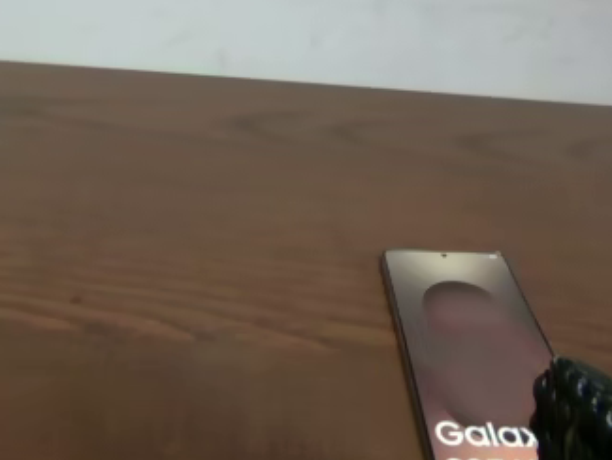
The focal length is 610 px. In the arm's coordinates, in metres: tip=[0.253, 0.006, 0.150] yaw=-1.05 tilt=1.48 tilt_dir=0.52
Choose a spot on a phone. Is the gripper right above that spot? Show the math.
Phone: at (473, 344)
Where the gripper would land: below the picture
Offset right in the picture ≈ 0.123 m
Offset up in the picture ≈ 0.160 m
Picture right, in the arm's axes = (cos(yaw), sin(yaw)) = (cos(-1.05), sin(-1.05)) = (0.498, -0.867)
Picture up, in the arm's axes = (-sin(yaw), cos(yaw)) = (0.867, 0.498)
Move = offset right × picture right + offset up × picture up = 0.123 × (0.498, -0.867) + 0.160 × (0.867, 0.498) = (0.200, -0.027) m
Goal = tip + move = (0.253, 0.006) + (0.200, -0.027) = (0.453, -0.021) m
Distance to move = √(0.200² + (-0.027)²) = 0.202 m
Lined up (within 0.02 m)? 0.202 ≥ 0.02, so no
